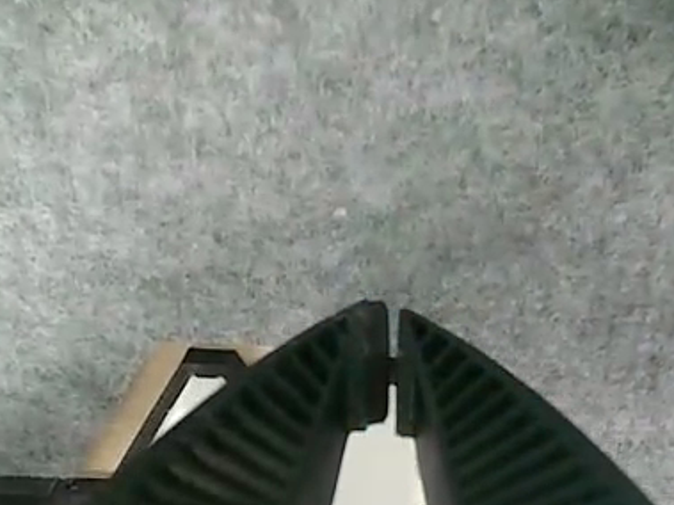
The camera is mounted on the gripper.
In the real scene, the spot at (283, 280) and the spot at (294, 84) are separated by 54 mm, point to point.
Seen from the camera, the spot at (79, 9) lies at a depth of 190 mm.
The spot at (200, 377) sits 234 mm from the camera.
